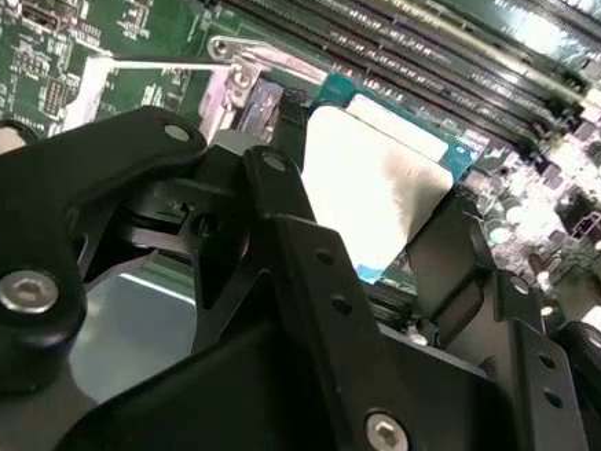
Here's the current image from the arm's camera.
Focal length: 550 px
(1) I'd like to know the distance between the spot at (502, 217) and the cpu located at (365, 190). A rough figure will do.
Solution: 11 cm.
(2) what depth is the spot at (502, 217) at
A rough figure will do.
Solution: 24 cm.
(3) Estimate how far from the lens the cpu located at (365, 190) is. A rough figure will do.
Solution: 15 cm.
